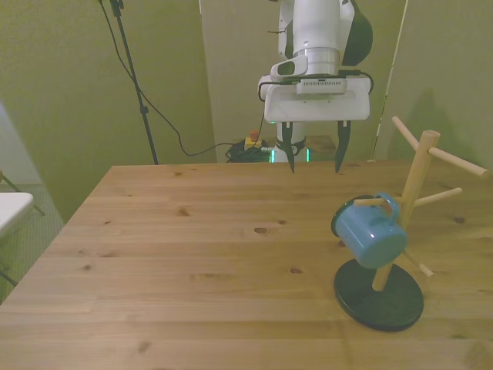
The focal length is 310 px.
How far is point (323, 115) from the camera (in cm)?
58.1
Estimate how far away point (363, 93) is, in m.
0.571
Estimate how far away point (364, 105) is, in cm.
57.3
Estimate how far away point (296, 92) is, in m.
0.582
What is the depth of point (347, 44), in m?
0.621
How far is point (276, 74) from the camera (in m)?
0.565
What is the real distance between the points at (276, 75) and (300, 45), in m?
0.071
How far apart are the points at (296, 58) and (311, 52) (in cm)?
2.8
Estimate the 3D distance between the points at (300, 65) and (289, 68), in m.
0.021
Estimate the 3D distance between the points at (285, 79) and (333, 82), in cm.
9.1
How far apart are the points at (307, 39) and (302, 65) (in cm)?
4.7
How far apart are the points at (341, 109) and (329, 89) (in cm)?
4.3
